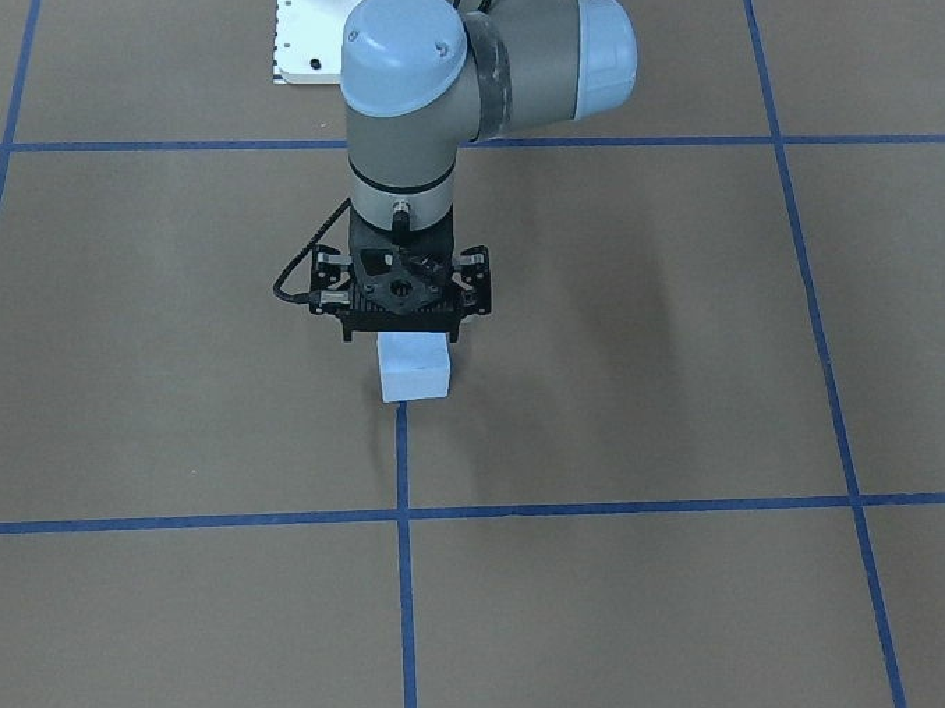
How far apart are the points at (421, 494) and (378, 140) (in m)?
0.33
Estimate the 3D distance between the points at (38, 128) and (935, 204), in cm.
92.9
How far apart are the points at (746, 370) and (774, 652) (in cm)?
26.3
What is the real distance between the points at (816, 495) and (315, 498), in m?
0.44
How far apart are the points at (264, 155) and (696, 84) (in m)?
0.47
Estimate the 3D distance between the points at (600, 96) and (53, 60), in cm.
66.6
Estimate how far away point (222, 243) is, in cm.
93.4
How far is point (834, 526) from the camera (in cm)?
84.9
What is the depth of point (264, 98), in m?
1.01
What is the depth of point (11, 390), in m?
0.86
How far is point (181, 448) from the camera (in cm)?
84.9
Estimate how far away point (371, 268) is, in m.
0.69
